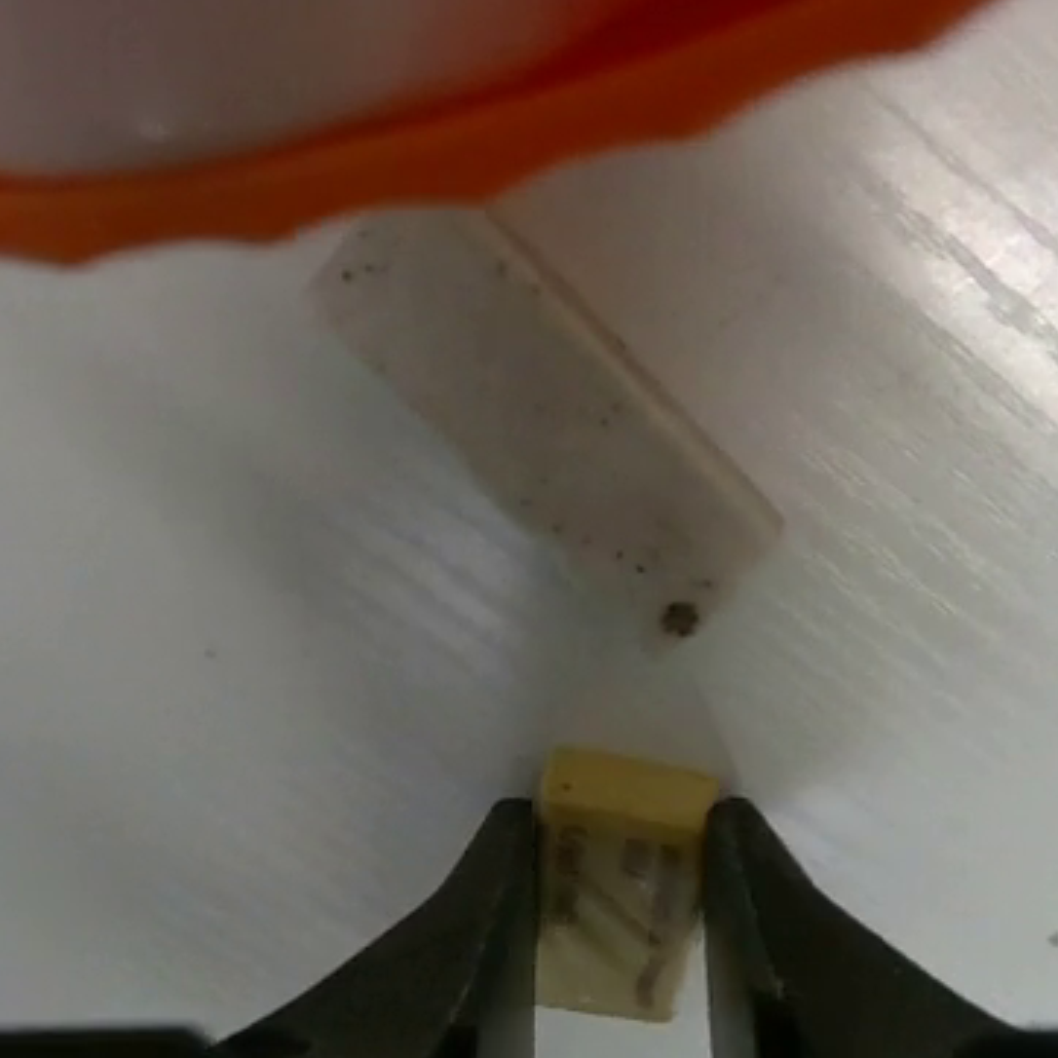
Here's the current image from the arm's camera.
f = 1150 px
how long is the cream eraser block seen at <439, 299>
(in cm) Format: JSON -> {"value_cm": 5.5}
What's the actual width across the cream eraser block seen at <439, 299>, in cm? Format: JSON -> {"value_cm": 2.1}
